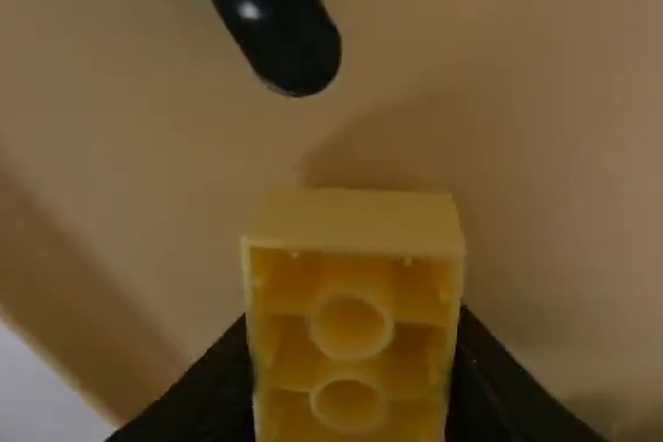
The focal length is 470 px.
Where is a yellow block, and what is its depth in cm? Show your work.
Pixel: (354, 223)
Edge pixels: (244, 314), (459, 314)
Apparent size = 459 - 244 = 215 px
True size ≈ 3.3 cm
Distance = focal length · true size / apparent size = 470 · 3.3 / 215 = 7.2 cm
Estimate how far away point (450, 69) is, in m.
0.083
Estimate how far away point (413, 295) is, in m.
0.073
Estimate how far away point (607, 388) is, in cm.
10.1
